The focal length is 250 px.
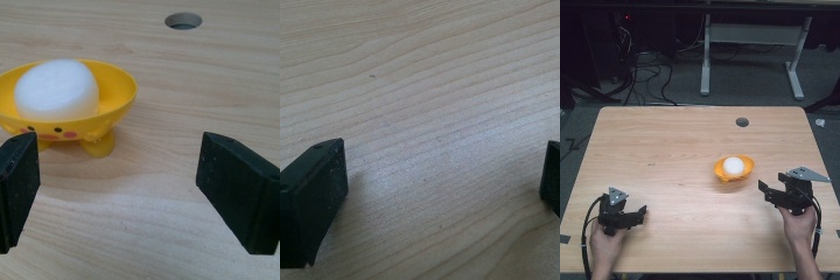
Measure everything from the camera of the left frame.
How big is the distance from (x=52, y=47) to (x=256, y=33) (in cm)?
26.1

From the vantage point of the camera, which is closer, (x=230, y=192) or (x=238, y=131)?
(x=230, y=192)

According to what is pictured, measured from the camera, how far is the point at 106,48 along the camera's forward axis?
0.327 m

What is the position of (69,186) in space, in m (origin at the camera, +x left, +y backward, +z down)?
(0.057, -0.200, 0.038)

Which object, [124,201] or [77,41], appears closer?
[124,201]

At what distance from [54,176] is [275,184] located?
17.1 cm

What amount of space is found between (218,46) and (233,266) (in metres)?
0.249

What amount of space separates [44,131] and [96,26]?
24.7 cm

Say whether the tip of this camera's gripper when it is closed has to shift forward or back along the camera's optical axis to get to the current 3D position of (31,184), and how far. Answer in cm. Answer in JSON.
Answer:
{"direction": "back", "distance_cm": 2.6}

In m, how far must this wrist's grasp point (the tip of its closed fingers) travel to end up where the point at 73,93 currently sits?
0.086

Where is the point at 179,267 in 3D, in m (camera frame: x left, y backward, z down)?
(-0.024, -0.166, 0.081)

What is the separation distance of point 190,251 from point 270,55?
9.50 inches

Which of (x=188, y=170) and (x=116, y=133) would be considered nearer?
(x=188, y=170)

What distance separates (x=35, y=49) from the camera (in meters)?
0.330

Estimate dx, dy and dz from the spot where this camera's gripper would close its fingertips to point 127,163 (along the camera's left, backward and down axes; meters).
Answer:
(0.001, -0.102, 0.014)

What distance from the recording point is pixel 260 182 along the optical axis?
0.250 ft

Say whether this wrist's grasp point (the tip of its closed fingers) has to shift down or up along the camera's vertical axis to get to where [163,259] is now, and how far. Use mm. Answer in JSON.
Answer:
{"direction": "down", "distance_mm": 71}

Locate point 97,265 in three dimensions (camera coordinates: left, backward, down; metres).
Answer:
(0.028, -0.165, 0.083)

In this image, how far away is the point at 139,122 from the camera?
0.798 feet

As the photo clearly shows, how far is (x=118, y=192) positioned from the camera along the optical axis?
19.7cm

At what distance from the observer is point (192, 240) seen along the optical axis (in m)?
0.177

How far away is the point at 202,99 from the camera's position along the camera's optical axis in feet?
0.865

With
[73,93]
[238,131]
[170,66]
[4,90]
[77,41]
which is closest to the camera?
[73,93]

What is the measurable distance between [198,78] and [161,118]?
7.1 centimetres

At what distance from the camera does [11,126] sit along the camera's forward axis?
0.183 m

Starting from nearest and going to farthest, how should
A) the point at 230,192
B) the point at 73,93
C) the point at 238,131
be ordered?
the point at 230,192 < the point at 73,93 < the point at 238,131

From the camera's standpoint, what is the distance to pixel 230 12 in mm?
374
